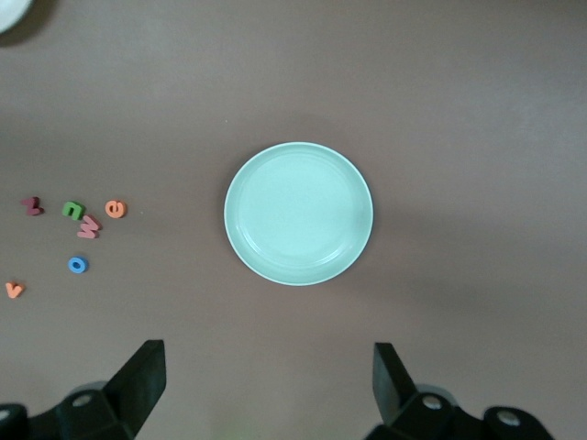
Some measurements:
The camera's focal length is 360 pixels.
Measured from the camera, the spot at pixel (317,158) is 46.6 cm away.
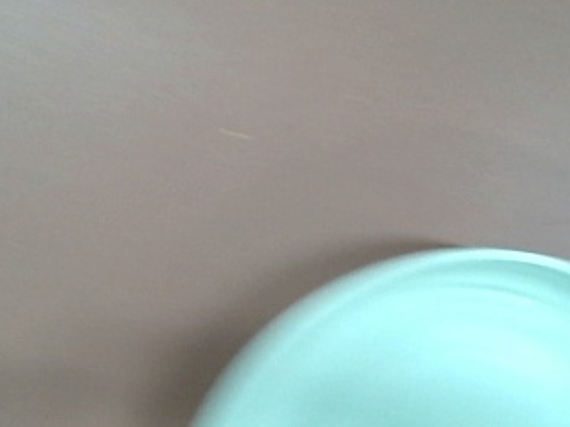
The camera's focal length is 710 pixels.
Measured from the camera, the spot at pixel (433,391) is 25.0 cm away.
